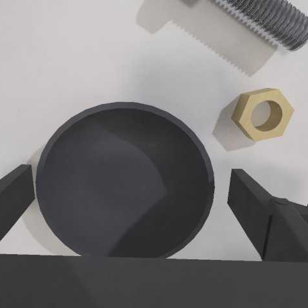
Q1. What's the camera depth reading for the bowl @ (125,182)?
A1. approximately 16.8 cm

Q2. Is it the nut @ (274,118) or the bolt @ (278,20) that's farther from the camera?
A2. the nut

Q3. Calculate the distance from the bowl @ (125,182) to the bolt @ (278,20).
A3. approximately 11.5 cm

Q4. Pixel (50,237) — depth?
A4. approximately 18.1 cm

Q5. I need the actual distance from pixel (50,237) to the nut @ (274,118), not the on-screen one.
A5. approximately 15.9 cm

Q6. Could you estimate how far pixel (109,46) is from the camera?
A6. approximately 14.9 cm

Q7. How far is pixel (233,151) from pixel (117,237)?
A7. approximately 8.8 cm

Q8. In terms of depth, which comes first from the camera: pixel (99,3) or pixel (117,237)?
A8. pixel (99,3)

